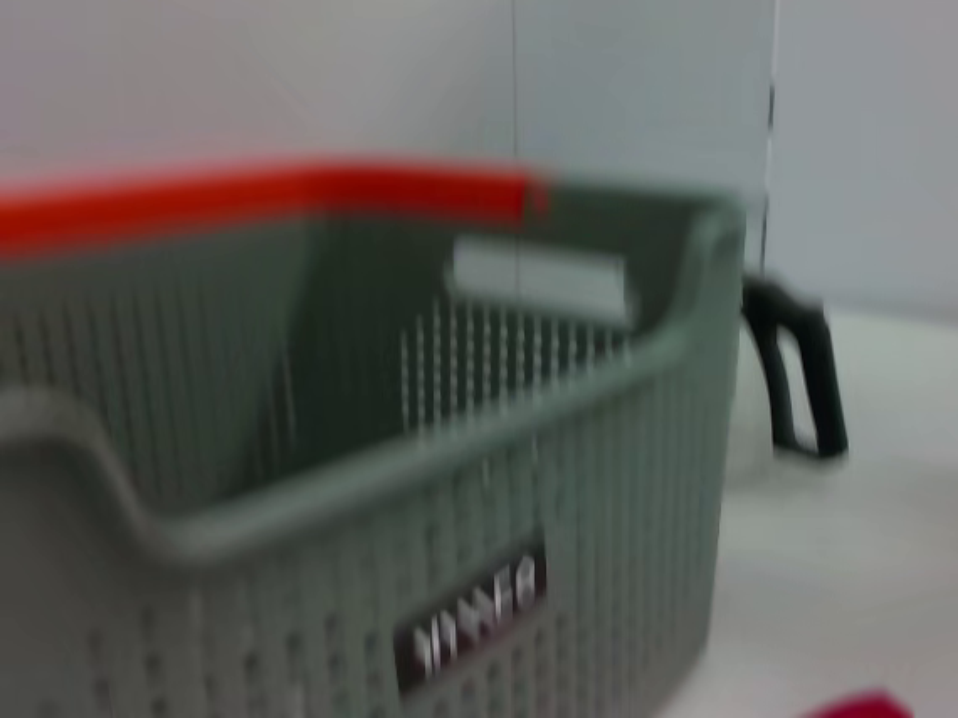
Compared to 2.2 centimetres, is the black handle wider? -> yes
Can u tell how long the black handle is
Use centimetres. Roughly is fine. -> 10 centimetres
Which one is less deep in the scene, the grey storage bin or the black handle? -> the grey storage bin
